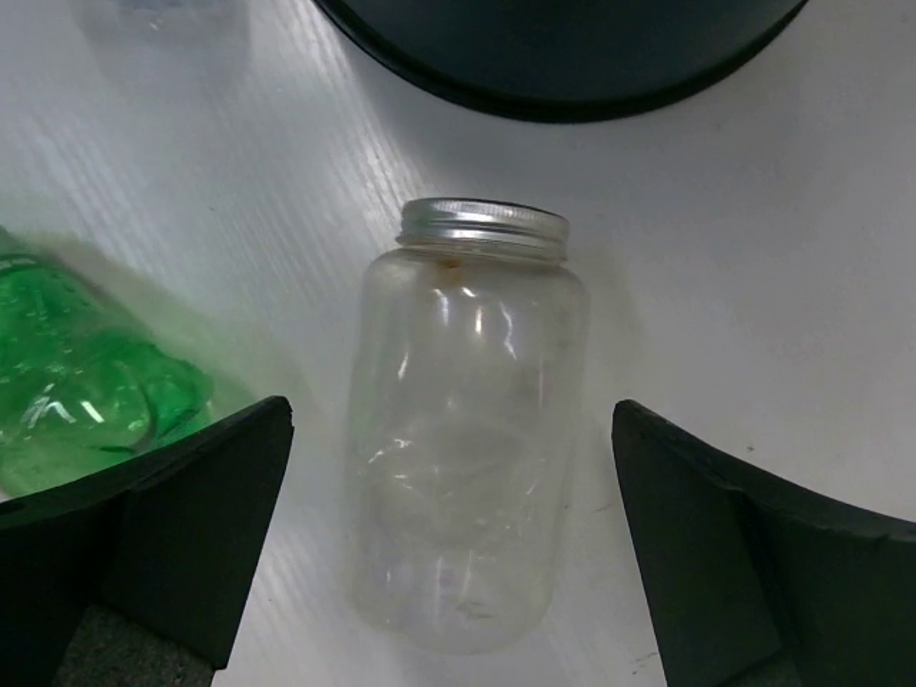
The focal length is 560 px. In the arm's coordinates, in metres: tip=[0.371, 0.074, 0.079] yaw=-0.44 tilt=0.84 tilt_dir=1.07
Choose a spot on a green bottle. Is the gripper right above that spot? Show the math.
Green bottle: pixel (93, 397)
Going straight down, the gripper lands at: (445, 384)
Gap right in the image ≈ -0.099 m
Gap up in the image ≈ 0.003 m
Image right, in the arm's axes = (cos(yaw), sin(yaw)) = (cos(-0.44), sin(-0.44)) = (0.905, -0.426)
Image up, in the arm's axes = (-sin(yaw), cos(yaw)) = (0.426, 0.905)
Move = gap right * image right + gap up * image up = -0.099 * (0.905, -0.426) + 0.003 * (0.426, 0.905) = (-0.088, 0.045) m
Target = tip + move = (0.371, 0.074) + (-0.088, 0.045) = (0.283, 0.119) m
Length of the move = sqrt((-0.088)^2 + 0.045^2) = 0.099 m
Lined up (within 0.02 m)? 0.099 >= 0.02, so no
